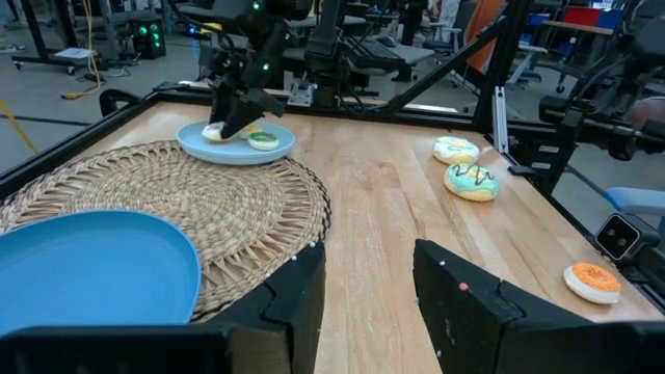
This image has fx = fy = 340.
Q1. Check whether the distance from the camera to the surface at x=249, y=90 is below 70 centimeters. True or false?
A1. True

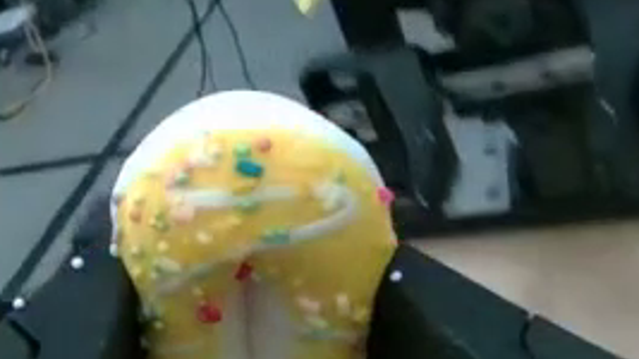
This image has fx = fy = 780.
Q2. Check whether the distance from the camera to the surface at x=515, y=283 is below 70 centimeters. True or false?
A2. True

